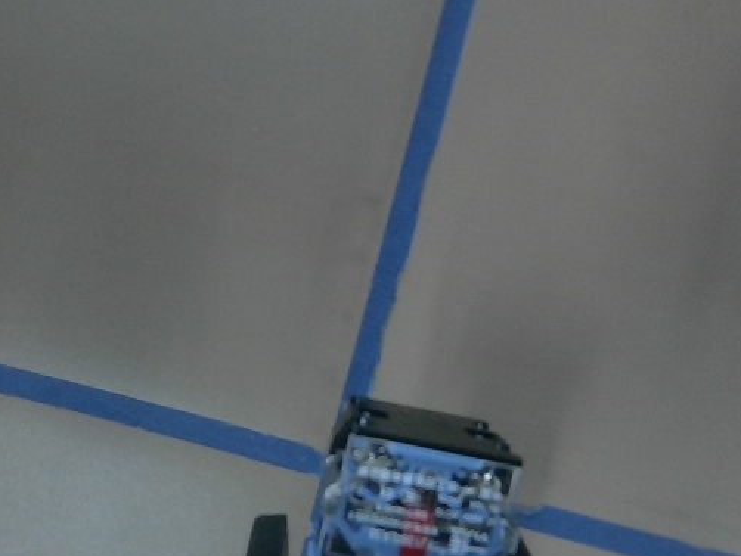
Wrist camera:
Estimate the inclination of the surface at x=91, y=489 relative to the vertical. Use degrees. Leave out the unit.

90

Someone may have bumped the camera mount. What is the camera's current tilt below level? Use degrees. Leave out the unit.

89

